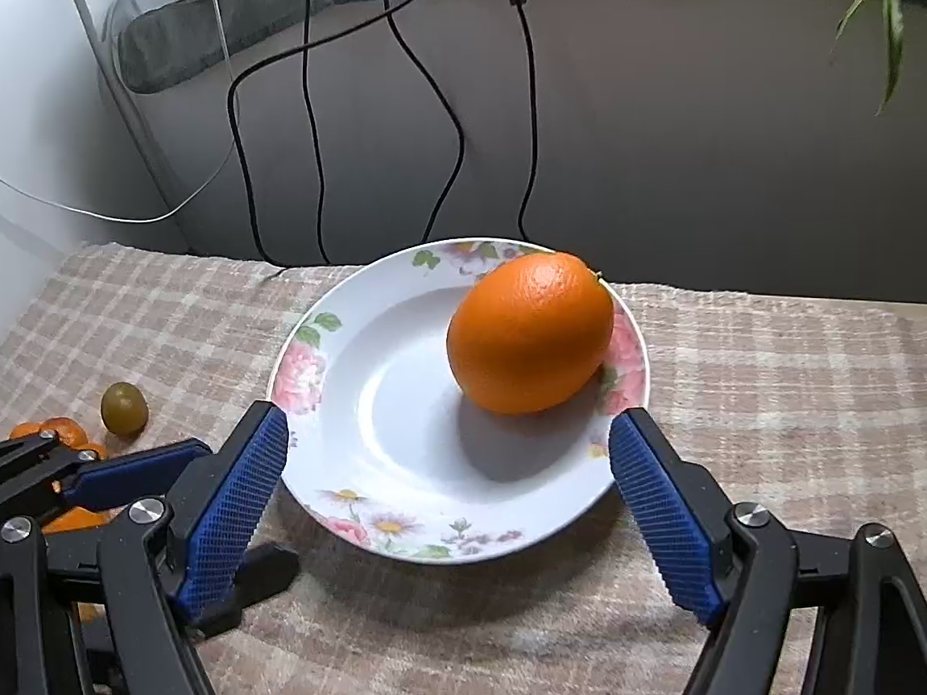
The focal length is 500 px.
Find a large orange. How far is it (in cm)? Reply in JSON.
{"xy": [527, 337], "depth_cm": 18.7}
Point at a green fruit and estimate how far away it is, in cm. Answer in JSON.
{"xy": [125, 413], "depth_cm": 24.9}
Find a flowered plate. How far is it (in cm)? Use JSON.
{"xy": [398, 464], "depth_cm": 21.7}
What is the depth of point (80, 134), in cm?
44.7
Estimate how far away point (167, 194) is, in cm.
57.4
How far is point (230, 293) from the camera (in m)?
0.341
